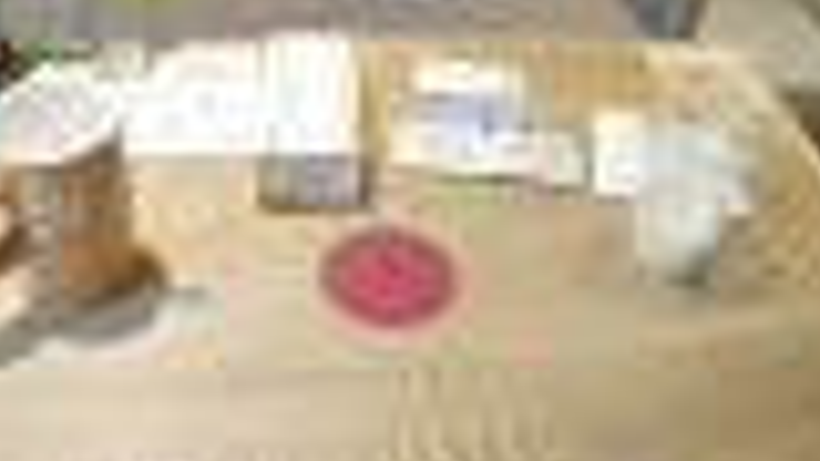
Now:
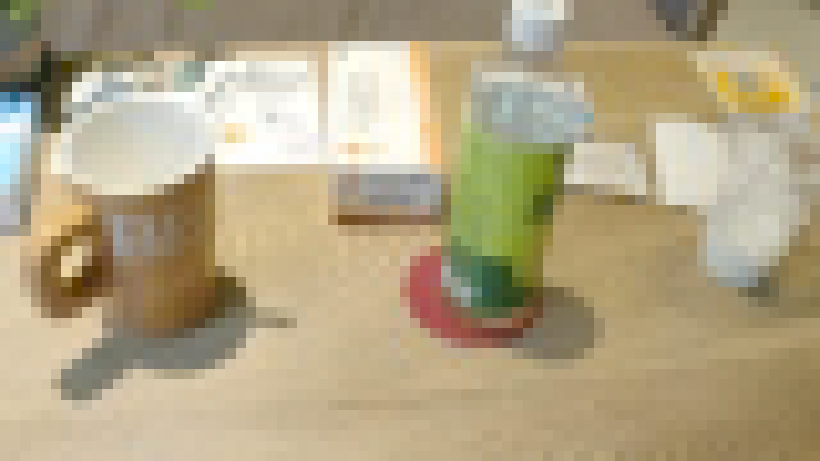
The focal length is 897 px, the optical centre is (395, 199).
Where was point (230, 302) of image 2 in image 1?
[148, 278]
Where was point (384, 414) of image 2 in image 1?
[285, 388]
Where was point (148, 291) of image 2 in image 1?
[65, 264]
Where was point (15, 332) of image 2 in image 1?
out of view
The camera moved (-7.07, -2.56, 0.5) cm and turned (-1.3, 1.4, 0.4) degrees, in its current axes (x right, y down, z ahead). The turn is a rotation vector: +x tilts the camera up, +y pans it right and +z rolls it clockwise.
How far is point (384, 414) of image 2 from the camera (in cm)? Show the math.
In image 1: (285, 388)
Lens distortion: small
With the camera's turn undone = (285, 388) rotated by (1.3, -1.4, -0.4) degrees = (264, 368)
Disparity in x = 264 - 384 = -120 px
Pixels from centre = 264 - 395 = -131 px
Depth = (focal length * move right - pixels from centre * move ahead) / disparity = (897 * (-7.07) - (-131) * 0.5) / (-120) = (-6341.79 - (-65.5)) / (-120) = -6276.29 / (-120) = 52.3 cm
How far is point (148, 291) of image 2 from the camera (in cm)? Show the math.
In image 1: (65, 264)
Lens distortion: too large to triangulate
Depth by eye ≈ 51.1 cm
